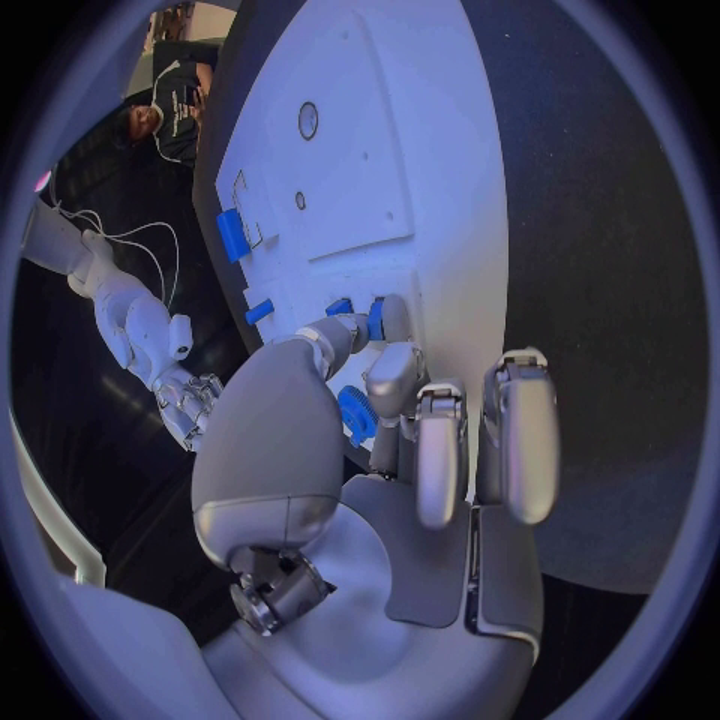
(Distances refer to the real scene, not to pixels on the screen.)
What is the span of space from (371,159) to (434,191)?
0.126 feet

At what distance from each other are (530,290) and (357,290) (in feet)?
0.375

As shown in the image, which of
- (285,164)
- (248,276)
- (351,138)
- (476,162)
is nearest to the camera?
(476,162)

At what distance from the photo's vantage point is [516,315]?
91mm

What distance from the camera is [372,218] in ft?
0.368

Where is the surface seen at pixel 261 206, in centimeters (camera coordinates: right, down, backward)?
(-10.0, -12.4, -16.6)

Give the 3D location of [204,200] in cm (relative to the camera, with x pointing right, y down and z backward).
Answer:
(-34.8, -28.6, -31.5)

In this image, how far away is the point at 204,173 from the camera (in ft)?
0.850

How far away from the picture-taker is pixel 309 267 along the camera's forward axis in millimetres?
180

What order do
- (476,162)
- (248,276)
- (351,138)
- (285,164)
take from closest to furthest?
(476,162) → (351,138) → (285,164) → (248,276)

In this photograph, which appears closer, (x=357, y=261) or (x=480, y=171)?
(x=480, y=171)

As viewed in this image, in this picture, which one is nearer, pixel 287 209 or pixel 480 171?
pixel 480 171

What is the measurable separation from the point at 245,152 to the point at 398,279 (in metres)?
0.208

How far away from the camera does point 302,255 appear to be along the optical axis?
0.175 meters

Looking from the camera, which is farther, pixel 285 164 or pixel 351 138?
pixel 285 164

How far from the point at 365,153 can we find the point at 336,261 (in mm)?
73

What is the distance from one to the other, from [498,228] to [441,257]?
0.034 meters

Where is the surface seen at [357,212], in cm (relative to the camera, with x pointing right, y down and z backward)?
(-0.3, -7.6, -11.6)

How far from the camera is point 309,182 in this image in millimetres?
126

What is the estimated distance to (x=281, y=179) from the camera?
5.54 inches

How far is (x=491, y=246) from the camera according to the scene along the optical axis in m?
0.084

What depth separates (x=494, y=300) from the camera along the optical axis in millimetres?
96

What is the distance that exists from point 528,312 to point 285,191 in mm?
191
